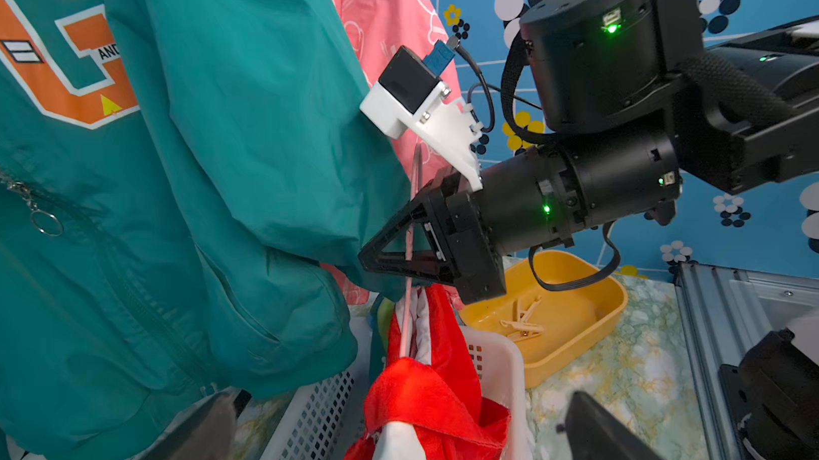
(1) If the thin pale rod at (406,325) is struck on the side facing away from the green jacket at (233,145), which way does it get knocked from the camera's view, left or right?
Solution: Left.
(2) Which of the red jacket at (437,394) or the green jacket at (233,145) would a right-to-left scan of the image pass over first?
Solution: The red jacket.
(3) Scanning this photo from bottom to top, which of the red jacket at (437,394) or the green jacket at (233,145) do you reach last?
Solution: The green jacket.
